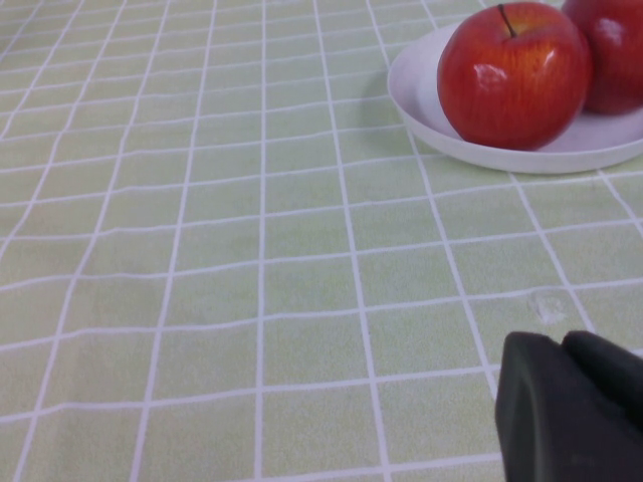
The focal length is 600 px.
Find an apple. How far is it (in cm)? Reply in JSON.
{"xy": [514, 65], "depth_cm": 30.8}
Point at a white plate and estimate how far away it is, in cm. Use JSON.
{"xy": [599, 141], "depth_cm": 35.8}
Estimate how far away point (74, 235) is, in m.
0.357
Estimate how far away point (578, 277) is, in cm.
28.7
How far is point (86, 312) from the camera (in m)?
0.309
